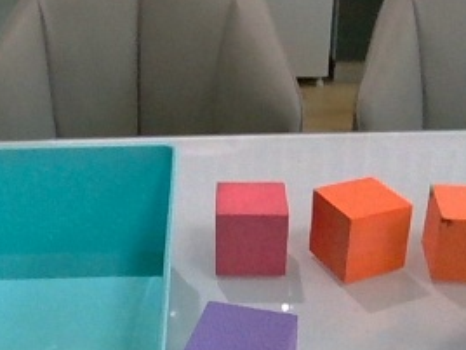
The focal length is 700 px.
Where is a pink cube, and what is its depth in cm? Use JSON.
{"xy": [252, 209], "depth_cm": 55.3}
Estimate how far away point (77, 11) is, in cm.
101.1
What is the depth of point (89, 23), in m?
1.018
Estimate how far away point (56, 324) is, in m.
0.528
